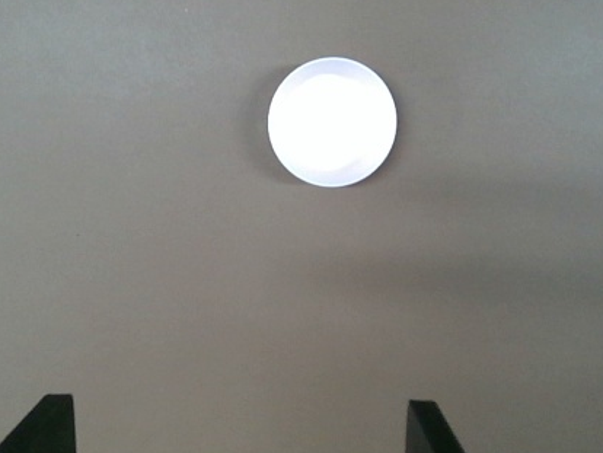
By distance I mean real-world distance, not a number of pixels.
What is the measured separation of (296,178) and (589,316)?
34.3 cm

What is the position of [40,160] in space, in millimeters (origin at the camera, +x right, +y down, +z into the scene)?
(-272, -68, 572)

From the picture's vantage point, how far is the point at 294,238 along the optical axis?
0.592 m

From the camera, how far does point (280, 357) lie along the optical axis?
615 millimetres

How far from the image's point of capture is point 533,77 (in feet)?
1.847

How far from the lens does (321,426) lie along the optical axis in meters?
0.630

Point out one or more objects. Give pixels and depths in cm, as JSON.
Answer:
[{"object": "white bowl", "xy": [331, 124], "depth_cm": 56.1}]

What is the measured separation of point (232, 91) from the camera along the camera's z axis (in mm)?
563

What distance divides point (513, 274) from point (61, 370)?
50.0 centimetres

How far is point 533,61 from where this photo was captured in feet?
1.837

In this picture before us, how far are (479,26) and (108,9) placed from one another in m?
0.365

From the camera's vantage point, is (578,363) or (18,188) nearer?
(18,188)

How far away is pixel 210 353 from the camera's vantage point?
2.014 ft

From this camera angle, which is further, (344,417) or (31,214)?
(344,417)

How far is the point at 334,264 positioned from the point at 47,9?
38.7 centimetres

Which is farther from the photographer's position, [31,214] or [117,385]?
[117,385]

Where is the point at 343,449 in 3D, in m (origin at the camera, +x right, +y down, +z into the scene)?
(0.046, 0.249, 0.636)

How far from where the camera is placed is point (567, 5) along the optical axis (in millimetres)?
550
